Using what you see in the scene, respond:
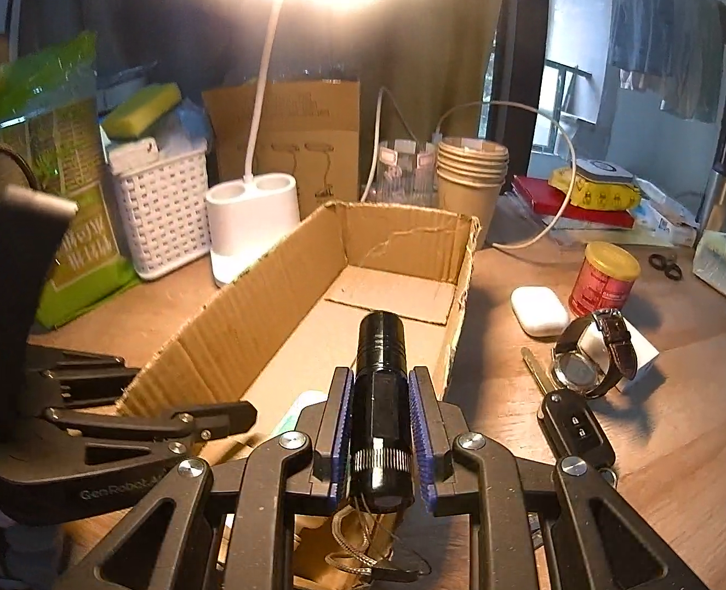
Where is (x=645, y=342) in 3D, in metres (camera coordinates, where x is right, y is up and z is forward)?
(0.222, -0.040, 0.195)

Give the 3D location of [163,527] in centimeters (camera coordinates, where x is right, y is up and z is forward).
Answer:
(-4.4, -5.0, 5.1)

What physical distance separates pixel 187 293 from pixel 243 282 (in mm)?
131

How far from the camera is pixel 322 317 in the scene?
263mm

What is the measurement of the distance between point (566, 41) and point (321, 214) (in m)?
2.540

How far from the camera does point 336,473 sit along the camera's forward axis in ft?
0.238

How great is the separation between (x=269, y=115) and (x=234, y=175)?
8.1cm

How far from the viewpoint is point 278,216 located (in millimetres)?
312

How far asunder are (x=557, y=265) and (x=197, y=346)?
355mm

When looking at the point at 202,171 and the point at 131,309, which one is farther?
the point at 202,171

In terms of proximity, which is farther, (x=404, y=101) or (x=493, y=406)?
(x=404, y=101)

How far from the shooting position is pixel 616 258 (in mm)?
232

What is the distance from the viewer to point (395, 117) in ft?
1.361

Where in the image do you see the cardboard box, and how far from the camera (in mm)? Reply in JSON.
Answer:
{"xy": [297, 312], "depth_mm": 252}

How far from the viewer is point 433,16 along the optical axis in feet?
1.053

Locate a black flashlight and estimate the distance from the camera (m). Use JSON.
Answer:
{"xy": [378, 395], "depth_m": 0.109}

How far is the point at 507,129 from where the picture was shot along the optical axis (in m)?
0.502

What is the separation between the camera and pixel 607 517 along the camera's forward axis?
45 mm

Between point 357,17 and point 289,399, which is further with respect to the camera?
point 357,17
